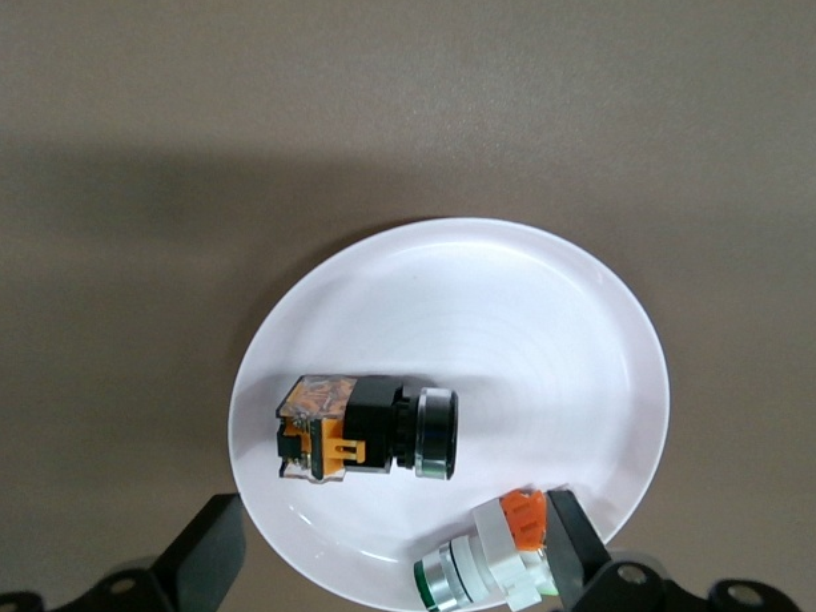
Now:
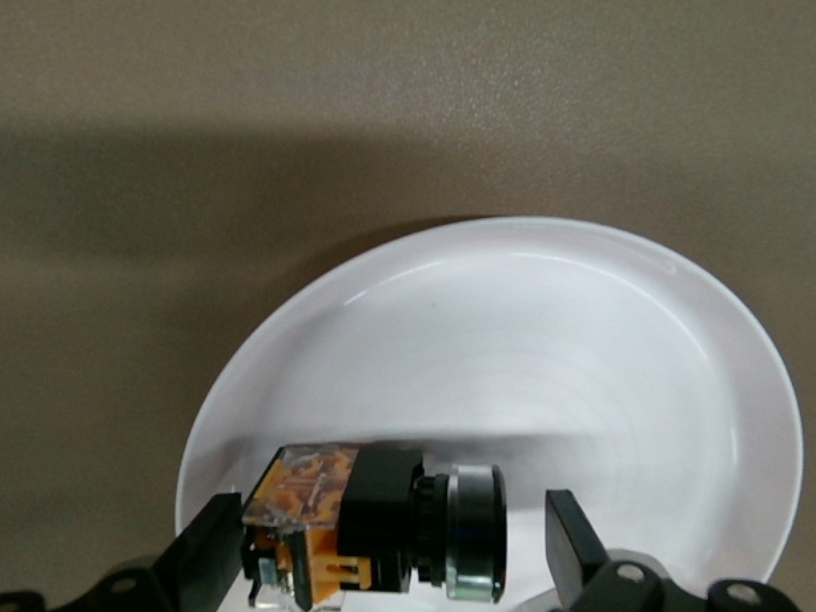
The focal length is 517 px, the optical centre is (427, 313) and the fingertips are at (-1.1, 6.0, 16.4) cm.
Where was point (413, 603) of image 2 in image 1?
[393, 484]
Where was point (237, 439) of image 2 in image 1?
[271, 374]
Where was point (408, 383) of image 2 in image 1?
[394, 333]
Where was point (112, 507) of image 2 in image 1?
[179, 422]
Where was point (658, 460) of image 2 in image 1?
[575, 403]
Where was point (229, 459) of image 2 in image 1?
[265, 383]
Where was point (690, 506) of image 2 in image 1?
[597, 437]
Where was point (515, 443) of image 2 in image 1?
[471, 382]
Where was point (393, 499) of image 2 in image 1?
[381, 405]
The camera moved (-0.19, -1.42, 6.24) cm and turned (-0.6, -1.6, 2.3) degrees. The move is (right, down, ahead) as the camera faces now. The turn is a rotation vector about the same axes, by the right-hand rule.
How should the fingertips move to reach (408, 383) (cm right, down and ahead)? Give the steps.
Same point in image 1: (394, 333)
Lens distortion: small
Without the rotation = (394, 333) rotated by (0.6, 1.6, -2.3) degrees = (409, 329)
Disparity in y = 329 − 383 = -54 px
Pixels from centre = 329 − 313 = 16 px
Depth = (focal length × move down − pixels from centre × move ahead) ÷ disparity = (517 × (-1.42) − 16 × 6.24) ÷ (-54) = (-734.14 − 99.84) ÷ (-54) = -833.98 ÷ (-54) = 15.4 cm
Right of the camera = (x − centre x) × depth ÷ focal length = (408 − 427) × 15.4 ÷ 517 = -0.6 cm
Down from the camera = (y − centre y) × depth ÷ focal length = (383 − 313) × 15.4 ÷ 517 = 2.1 cm
Offset = (right, down, depth) − fingertips = (-0.6, 2.1, 15.4) − (-1.1, 6.0, 16.4) = (0.5, -3.9, -1.0) cm
If I closed now, would that point be between the fingertips? no
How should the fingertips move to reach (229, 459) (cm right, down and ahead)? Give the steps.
Same point in image 1: (265, 383)
Lens distortion: small
Without the rotation = (265, 383) rotated by (0.6, 1.6, -2.3) degrees = (284, 383)
Disparity in y = 383 − 459 = -76 px
Pixels from centre = 383 − 313 = 70 px
Depth = (focal length × move down − pixels from centre × move ahead) ÷ disparity = (517 × (-1.42) − 70 × 6.24) ÷ (-76) = (-734.14 − 436.8) ÷ (-76) = -1170.94 ÷ (-76) = 15.4 cm
Right of the camera = (x − centre x) × depth ÷ focal length = (229 − 427) × 15.4 ÷ 517 = -5.9 cm
Down from the camera = (y − centre y) × depth ÷ focal length = (459 − 313) × 15.4 ÷ 517 = 4.3 cm
Offset = (right, down, depth) − fingertips = (-5.9, 4.3, 15.4) − (-1.1, 6.0, 16.4) = (-4.8, -1.7, -1.0) cm
If I closed now, would that point be between the fingertips? maybe
